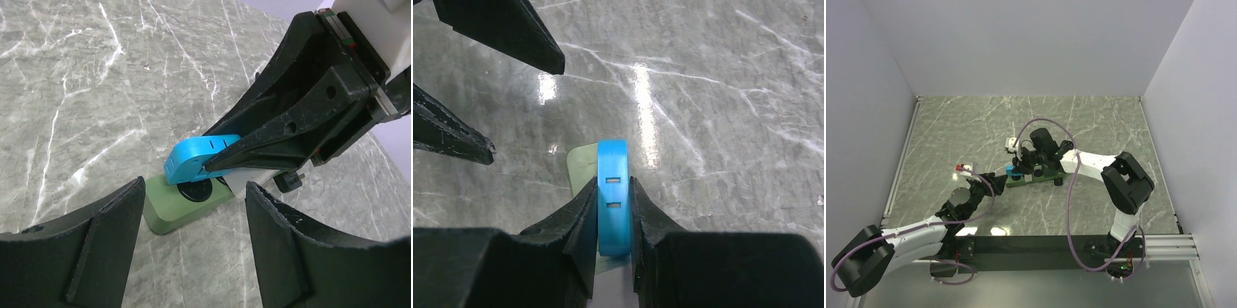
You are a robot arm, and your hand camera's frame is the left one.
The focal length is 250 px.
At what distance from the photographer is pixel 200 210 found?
24.0 centimetres

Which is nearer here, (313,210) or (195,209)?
(195,209)

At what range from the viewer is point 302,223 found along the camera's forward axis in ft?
0.279

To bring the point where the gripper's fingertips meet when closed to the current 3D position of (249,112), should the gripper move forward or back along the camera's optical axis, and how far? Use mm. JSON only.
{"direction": "forward", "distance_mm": 35}

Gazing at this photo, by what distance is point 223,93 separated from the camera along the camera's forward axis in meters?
0.404

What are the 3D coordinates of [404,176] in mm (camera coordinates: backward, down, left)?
(-625, 52, -502)

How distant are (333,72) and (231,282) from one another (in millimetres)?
212

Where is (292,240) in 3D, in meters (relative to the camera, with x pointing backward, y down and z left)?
(-0.073, 0.025, -0.025)

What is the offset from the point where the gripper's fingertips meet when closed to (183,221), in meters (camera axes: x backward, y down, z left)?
(-0.085, 0.043, 0.014)

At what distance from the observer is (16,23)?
276 mm

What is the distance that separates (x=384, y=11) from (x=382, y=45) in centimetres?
1.5

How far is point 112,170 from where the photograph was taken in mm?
247

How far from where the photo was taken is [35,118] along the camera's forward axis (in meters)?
0.233

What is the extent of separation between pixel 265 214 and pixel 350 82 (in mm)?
81

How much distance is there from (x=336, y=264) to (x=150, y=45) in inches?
15.32

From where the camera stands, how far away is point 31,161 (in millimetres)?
213

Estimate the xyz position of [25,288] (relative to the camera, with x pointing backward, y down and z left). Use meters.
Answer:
(-0.056, 0.030, 0.041)

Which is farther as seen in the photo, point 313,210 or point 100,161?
point 313,210

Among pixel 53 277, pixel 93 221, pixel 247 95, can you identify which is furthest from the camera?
pixel 247 95

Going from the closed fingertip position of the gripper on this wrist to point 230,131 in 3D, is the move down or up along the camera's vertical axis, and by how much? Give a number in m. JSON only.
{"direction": "up", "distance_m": 0.037}

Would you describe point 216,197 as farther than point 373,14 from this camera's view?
Yes

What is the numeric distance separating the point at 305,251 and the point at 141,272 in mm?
186

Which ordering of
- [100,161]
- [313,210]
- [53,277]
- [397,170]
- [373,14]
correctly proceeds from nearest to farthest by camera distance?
[53,277], [373,14], [100,161], [313,210], [397,170]

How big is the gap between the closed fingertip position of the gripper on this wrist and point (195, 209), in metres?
0.089

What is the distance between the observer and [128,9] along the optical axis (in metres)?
0.393

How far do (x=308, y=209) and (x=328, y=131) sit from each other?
0.242 meters

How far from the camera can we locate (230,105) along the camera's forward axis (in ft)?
1.310
